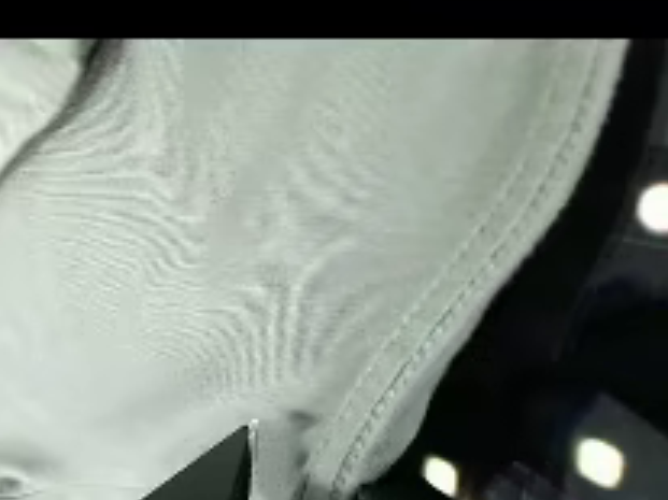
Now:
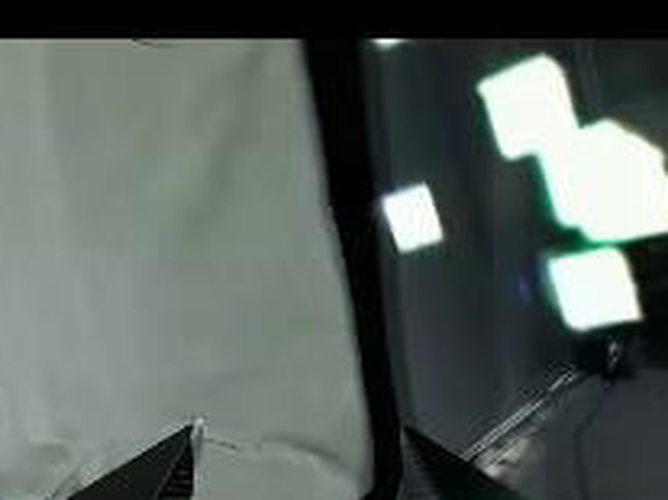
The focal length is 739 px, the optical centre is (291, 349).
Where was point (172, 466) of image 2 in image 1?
on the gripper
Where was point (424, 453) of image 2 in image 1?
on the gripper
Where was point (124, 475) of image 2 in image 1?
on the gripper
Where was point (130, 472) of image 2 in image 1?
on the gripper
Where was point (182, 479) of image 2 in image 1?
on the gripper
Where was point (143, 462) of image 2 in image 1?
on the gripper
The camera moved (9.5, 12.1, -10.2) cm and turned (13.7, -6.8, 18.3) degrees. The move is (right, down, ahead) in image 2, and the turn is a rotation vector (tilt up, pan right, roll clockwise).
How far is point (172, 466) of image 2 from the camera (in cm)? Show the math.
Match in image 1: it moves with the camera, so can't triangulate
Depth ≈ 17.1 cm
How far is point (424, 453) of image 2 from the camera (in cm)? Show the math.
Match in image 1: it moves with the camera, so can't triangulate
Depth ≈ 18.0 cm
